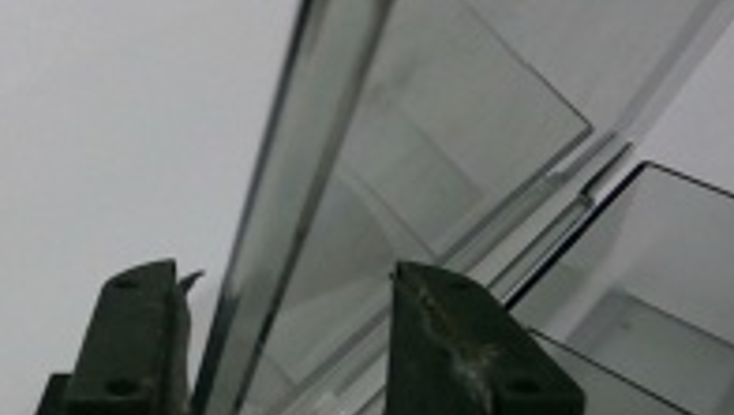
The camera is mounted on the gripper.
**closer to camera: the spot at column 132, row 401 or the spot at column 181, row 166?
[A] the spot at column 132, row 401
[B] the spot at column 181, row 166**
[A]

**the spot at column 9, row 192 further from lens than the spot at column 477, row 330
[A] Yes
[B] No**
[A]

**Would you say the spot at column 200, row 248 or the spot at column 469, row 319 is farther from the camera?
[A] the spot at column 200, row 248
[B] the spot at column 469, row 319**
[A]

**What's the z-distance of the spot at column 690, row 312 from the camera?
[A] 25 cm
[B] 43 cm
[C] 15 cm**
[A]

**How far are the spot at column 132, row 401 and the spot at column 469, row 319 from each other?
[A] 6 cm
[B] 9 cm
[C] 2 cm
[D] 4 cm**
[D]

